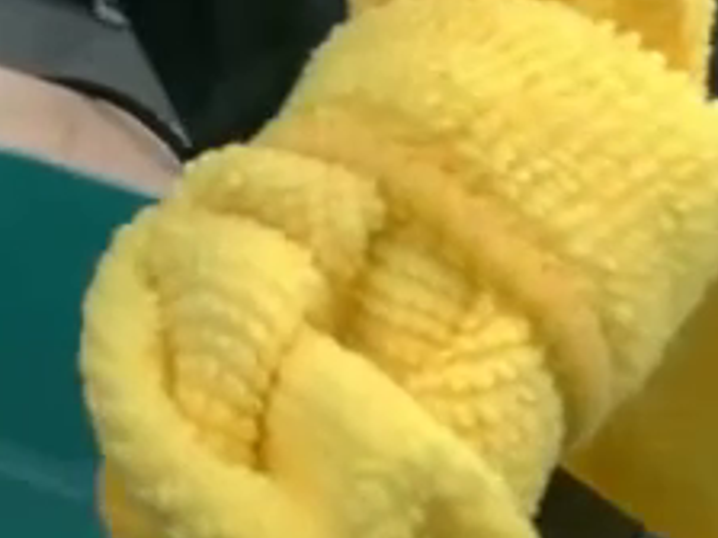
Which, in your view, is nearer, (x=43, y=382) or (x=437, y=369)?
(x=437, y=369)

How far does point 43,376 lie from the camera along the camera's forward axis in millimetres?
343

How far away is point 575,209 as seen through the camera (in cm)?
7.5

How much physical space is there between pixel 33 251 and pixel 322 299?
26.7cm

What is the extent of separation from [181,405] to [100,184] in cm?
25.7

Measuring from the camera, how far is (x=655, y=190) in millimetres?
78

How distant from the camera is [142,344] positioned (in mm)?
72

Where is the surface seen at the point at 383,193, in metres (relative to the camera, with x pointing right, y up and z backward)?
(0.002, 0.005, -0.076)

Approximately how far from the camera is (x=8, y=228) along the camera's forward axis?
31.6cm

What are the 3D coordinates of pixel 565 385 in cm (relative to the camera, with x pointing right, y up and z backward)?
(1.4, -0.8, -7.4)

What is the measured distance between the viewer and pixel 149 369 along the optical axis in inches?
2.77

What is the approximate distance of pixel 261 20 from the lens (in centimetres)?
13.6

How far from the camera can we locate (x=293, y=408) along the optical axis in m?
0.07

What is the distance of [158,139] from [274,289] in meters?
0.51

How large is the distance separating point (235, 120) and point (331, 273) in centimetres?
7.0

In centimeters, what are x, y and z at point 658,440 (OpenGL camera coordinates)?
(3.1, -1.8, -11.0)

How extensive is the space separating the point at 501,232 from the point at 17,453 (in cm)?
31.2

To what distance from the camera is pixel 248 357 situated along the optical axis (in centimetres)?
6.9
